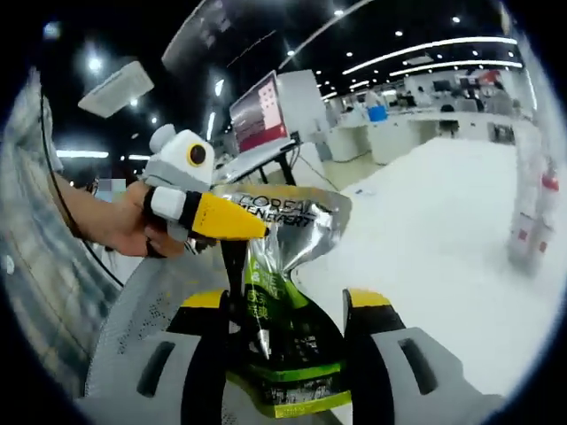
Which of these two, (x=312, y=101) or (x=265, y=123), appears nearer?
(x=265, y=123)

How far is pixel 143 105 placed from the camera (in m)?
2.555

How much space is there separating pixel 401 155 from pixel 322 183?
1.394 meters

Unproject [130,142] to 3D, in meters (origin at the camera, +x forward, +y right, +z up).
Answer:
(3.461, -4.103, 1.778)

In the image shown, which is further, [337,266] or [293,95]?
[293,95]

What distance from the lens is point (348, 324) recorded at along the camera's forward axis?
74 millimetres

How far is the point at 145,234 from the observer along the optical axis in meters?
0.169

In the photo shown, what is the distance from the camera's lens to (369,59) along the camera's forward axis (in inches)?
145.20

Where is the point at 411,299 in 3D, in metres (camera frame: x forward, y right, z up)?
(0.181, 0.163, -0.117)

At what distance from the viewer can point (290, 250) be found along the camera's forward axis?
0.119m

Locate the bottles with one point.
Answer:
(530, 217)

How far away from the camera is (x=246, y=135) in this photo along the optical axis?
698mm

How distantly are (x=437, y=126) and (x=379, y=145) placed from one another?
52.40 inches

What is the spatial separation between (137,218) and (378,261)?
34.2 centimetres

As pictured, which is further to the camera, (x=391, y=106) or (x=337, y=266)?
(x=391, y=106)

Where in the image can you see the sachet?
[282, 292]

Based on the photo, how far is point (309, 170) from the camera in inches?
83.09

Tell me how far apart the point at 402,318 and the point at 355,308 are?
157mm

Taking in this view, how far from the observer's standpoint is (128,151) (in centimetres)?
371.5
